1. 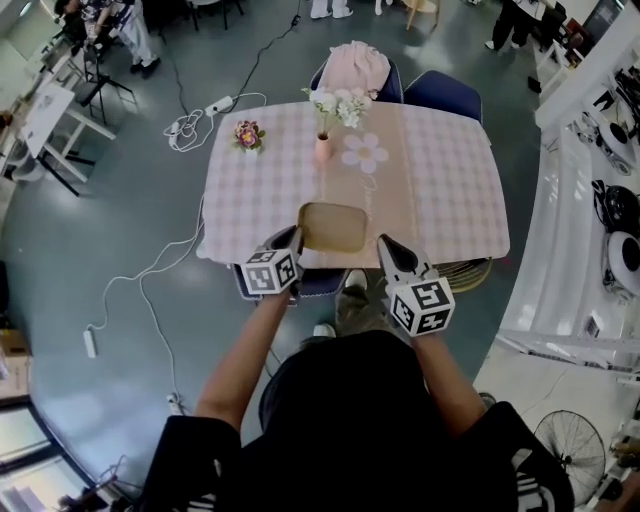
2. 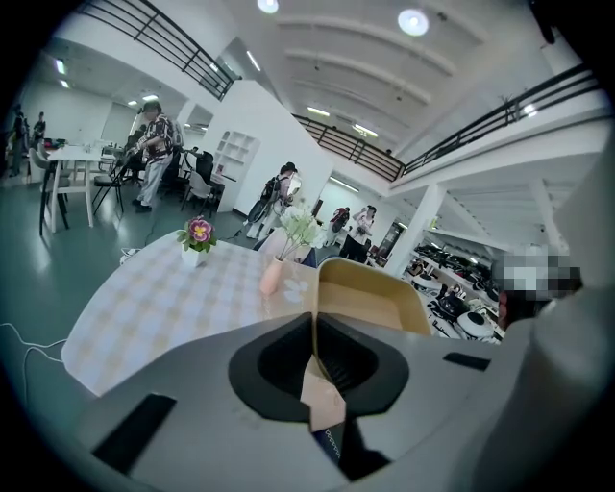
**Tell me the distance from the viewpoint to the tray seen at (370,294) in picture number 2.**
17 centimeters

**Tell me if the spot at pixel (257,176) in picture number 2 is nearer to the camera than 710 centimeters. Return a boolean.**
true

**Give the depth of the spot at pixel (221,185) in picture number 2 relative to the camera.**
278 centimeters

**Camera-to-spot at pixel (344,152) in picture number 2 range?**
426 centimeters

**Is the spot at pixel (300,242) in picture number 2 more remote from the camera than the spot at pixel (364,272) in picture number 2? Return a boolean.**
true

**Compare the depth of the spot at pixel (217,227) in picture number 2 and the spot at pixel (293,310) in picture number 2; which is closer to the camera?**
the spot at pixel (293,310) in picture number 2

